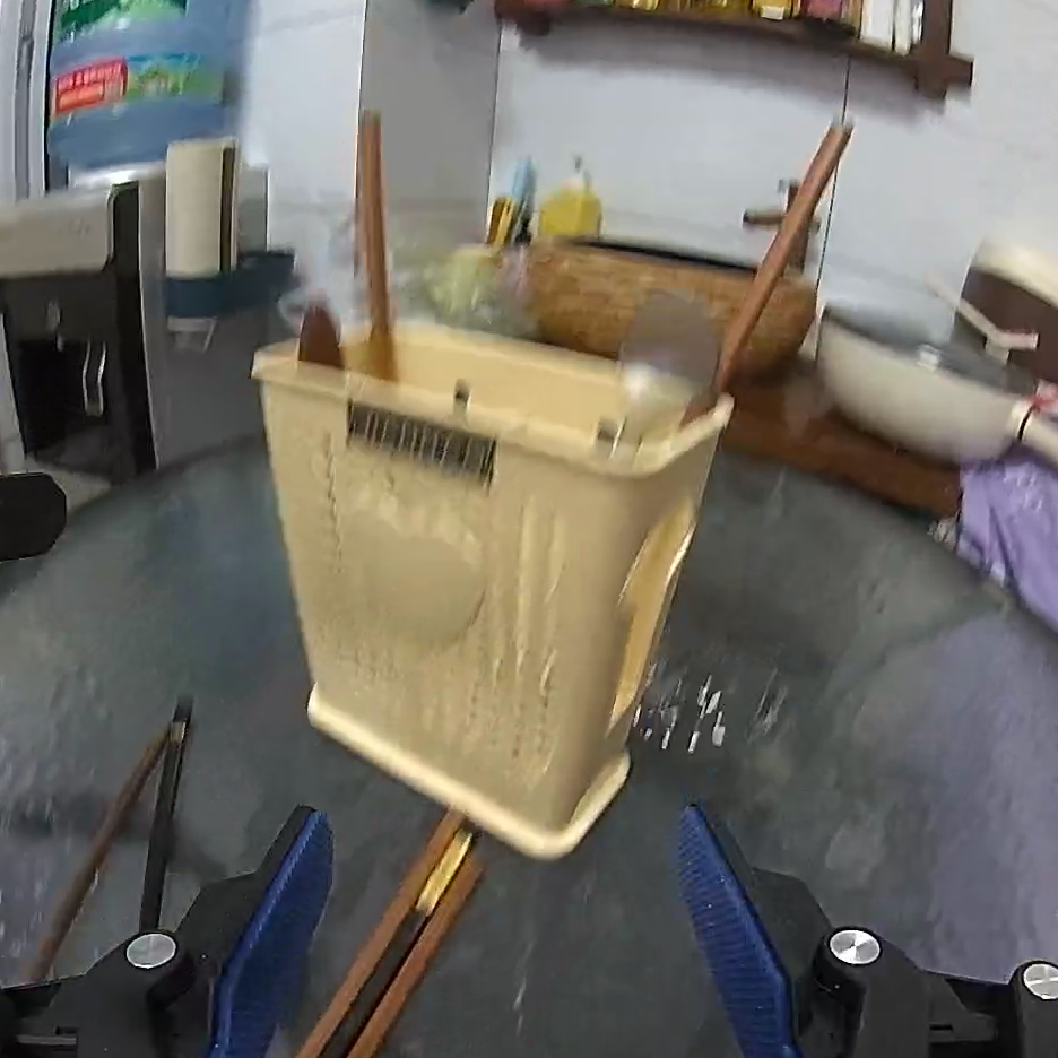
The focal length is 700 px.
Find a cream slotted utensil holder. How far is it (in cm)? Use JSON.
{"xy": [486, 574], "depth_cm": 19.0}
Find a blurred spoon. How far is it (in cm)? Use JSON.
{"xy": [666, 348], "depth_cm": 19.3}
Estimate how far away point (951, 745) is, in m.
0.306
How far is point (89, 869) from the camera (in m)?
0.220
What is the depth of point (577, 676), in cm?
19.3
